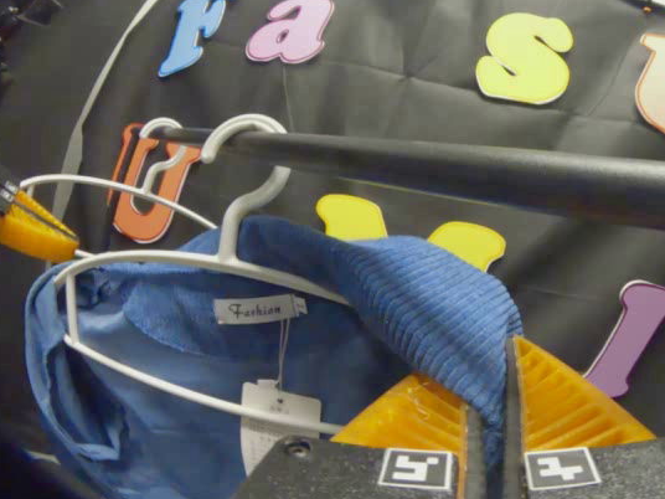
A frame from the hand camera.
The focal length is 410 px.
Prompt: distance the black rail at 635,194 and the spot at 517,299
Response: Around 61.4 cm.

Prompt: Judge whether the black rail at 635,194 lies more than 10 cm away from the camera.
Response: no

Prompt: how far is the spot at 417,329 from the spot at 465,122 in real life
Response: It's about 66.0 cm.

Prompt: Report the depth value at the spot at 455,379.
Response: About 10.9 cm from the camera.

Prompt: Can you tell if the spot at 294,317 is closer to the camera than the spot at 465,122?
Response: yes

